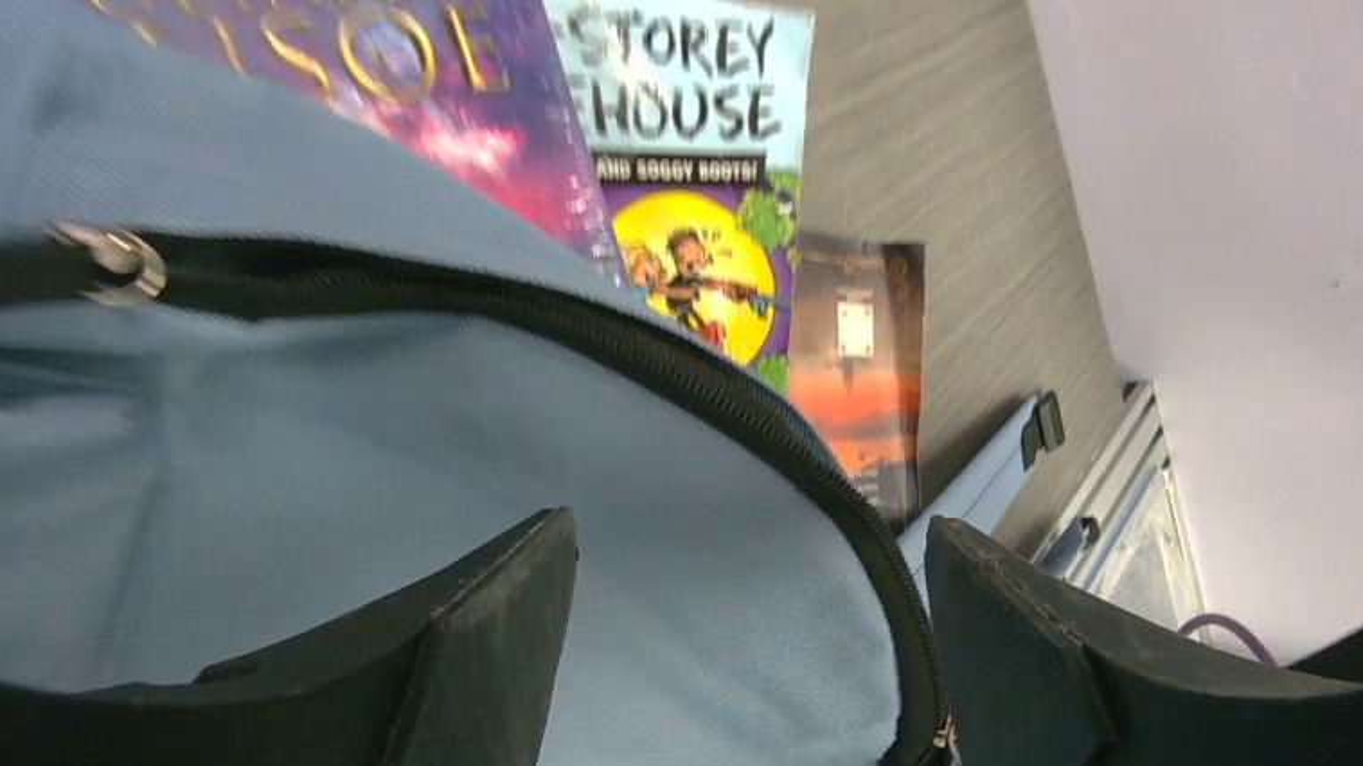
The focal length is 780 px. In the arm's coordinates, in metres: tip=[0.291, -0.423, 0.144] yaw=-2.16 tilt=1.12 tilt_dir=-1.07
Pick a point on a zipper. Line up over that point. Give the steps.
Zipper: pixel (254, 277)
Spot straight below the gripper: (619, 521)
Offset right in the image: about -0.071 m
Offset up in the image: about 0.047 m
Image right, in the arm's axes = (cos(yaw), sin(yaw)) = (cos(-2.16), sin(-2.16)) = (-0.556, -0.831)
Image up, in the arm's axes = (-sin(yaw), cos(yaw)) = (0.831, -0.556)
Move = offset right * image right + offset up * image up = -0.071 * (-0.556, -0.831) + 0.047 * (0.831, -0.556) = (0.079, 0.033) m
Goal = tip + move = (0.291, -0.423) + (0.079, 0.033) = (0.370, -0.390) m
Length of the move = sqrt(0.079^2 + 0.033^2) = 0.086 m
Lined up to begin with (within 0.02 m)? 0.086 >= 0.02, so no
